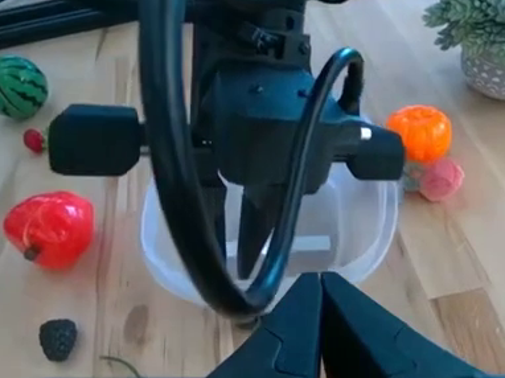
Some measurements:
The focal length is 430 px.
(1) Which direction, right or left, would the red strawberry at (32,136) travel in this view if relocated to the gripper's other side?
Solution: Right.
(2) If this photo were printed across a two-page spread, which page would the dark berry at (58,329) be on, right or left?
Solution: Left.
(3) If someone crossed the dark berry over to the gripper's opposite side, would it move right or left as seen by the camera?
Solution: Right.
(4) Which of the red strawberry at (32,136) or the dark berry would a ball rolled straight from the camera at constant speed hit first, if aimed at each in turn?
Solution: The dark berry.
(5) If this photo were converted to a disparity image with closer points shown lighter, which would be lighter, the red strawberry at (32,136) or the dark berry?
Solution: The dark berry.
